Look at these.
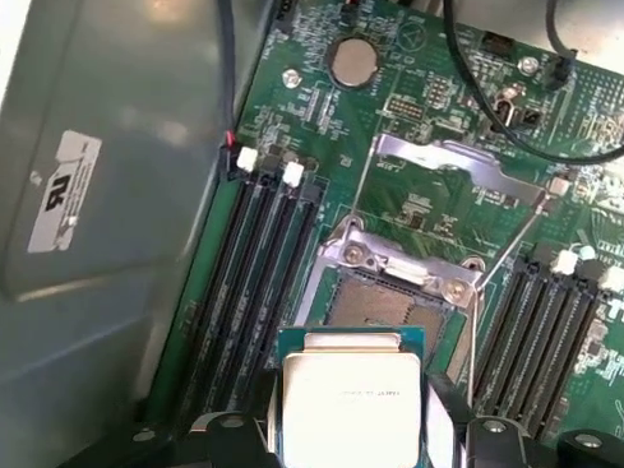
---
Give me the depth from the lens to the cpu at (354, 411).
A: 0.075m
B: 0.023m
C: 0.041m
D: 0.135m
D
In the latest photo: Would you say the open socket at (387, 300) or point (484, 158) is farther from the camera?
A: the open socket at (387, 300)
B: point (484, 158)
A
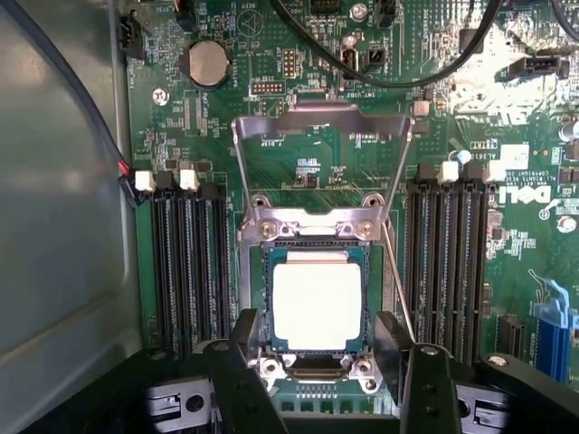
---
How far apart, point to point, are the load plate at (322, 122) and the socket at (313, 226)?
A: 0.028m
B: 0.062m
B
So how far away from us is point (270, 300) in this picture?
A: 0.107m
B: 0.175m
B
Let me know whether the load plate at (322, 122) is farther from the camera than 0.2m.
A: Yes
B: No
B
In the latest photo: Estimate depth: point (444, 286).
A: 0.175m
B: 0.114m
A
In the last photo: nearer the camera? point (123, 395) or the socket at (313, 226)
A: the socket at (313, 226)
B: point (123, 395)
B
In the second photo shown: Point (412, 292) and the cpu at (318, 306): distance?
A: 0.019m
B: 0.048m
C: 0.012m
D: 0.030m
B
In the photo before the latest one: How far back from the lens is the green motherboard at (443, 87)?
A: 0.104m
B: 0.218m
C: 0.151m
B
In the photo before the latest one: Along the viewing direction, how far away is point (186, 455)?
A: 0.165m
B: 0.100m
B
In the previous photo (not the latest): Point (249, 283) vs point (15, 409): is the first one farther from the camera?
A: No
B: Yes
B
